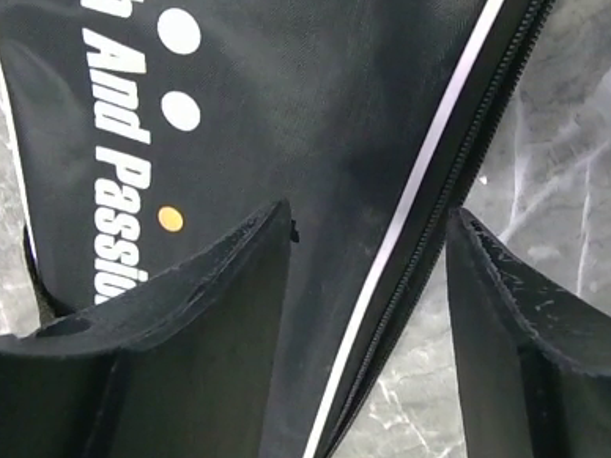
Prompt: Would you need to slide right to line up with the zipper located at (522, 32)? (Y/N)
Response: Y

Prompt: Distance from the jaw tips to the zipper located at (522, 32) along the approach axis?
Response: 4 cm

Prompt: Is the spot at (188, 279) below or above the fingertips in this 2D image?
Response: below

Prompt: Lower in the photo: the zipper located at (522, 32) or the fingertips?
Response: the fingertips

